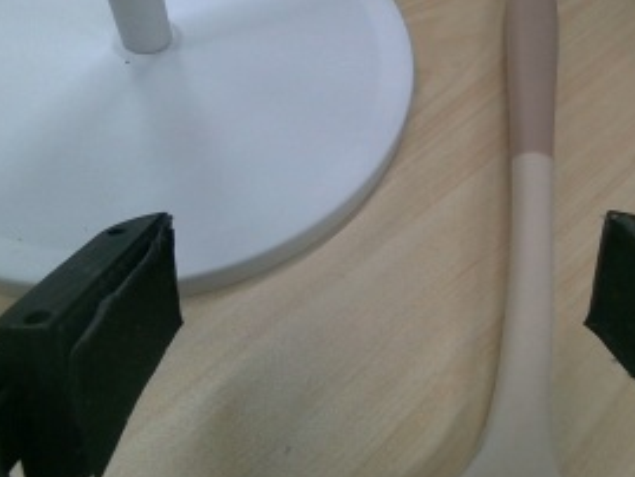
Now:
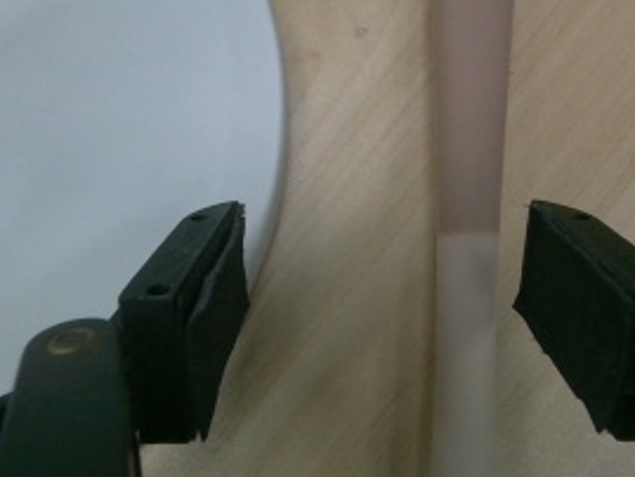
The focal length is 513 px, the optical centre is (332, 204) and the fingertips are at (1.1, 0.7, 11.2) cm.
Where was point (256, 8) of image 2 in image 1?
[399, 32]
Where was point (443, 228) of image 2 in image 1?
[518, 152]
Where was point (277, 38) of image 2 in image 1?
[410, 48]
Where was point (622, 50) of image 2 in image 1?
[624, 101]
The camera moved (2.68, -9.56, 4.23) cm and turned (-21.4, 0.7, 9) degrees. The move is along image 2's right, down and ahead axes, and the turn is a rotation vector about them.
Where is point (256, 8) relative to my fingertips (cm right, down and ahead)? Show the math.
Match in image 1: (399, 32)
Lens distortion: small
Without the rotation = (399, 32) rotated by (21.4, -0.7, -9) degrees = (356, -235)
Shift in y = -235 - 8 = -243 px
Pixels from centre = -235 - 204 = -439 px
Depth = (focal length · move down - pixels from centre · move ahead) / shift = (513 · (-9.56) - (-439) · 4.23) / (-243) = (-4904.28 - (-1856.97)) / (-243) = -3047.31 / (-243) = 12.5 cm
Right of the camera = (x - centre x) · depth / focal length = (256 - 332) · 12.5 / 513 = -1.9 cm
Down from the camera = (y - centre y) · depth / focal length = (8 - 204) · 12.5 / 513 = -4.8 cm
From the fingertips = (right, down, depth) - fingertips = (-1.9, -4.8, 12.5) - (1.1, 0.7, 11.2) = (-3.0, -5.5, 1.3) cm
Is that point where the fingertips would close? no
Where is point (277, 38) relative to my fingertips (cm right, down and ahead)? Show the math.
Match in image 1: (410, 48)
Lens distortion: small
Without the rotation = (410, 48) rotated by (21.4, -0.7, -9) degrees = (372, -213)
Shift in y = -213 - 38 = -251 px
Pixels from centre = -213 - 204 = -417 px
Depth = (focal length · move down - pixels from centre · move ahead) / shift = (513 · (-9.56) - (-417) · 4.23) / (-251) = (-4904.28 - (-1763.91)) / (-251) = -3140.37 / (-251) = 12.5 cm
Right of the camera = (x - centre x) · depth / focal length = (277 - 332) · 12.5 / 513 = -1.3 cm
Down from the camera = (y - centre y) · depth / focal length = (38 - 204) · 12.5 / 513 = -4.0 cm
From the fingertips = (right, down, depth) - fingertips = (-1.3, -4.0, 12.5) - (1.1, 0.7, 11.2) = (-2.4, -4.7, 1.3) cm
Is that point where the fingertips would close? no
